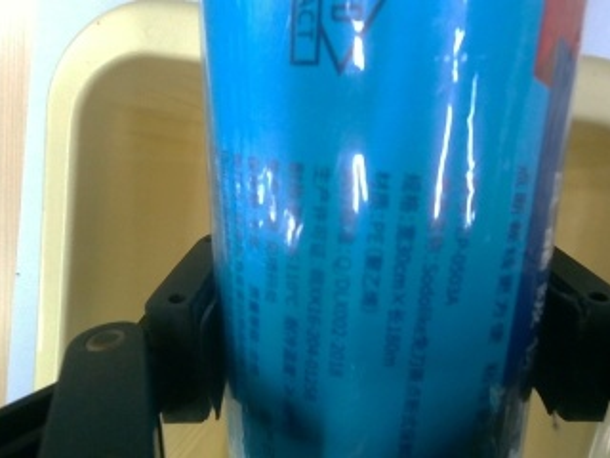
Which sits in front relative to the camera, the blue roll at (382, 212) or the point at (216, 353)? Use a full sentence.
In the comparison between the blue roll at (382, 212) and the point at (216, 353), the closer to the camera is the blue roll at (382, 212).

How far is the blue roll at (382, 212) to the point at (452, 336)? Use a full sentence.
Going straight from the blue roll at (382, 212) to the point at (452, 336) covers 21 millimeters.

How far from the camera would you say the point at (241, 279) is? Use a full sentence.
The point at (241, 279) appears at a camera distance of 68 millimeters.

